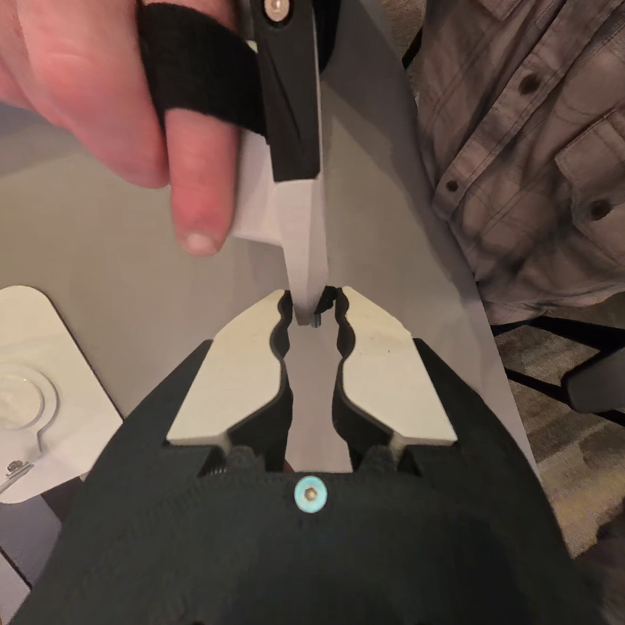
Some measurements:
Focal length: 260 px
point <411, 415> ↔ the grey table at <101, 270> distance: 14.1 inches
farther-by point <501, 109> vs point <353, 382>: 5.5 inches
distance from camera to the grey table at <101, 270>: 11.7 inches
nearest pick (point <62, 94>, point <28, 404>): point <62, 94>
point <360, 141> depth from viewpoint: 12.8 inches
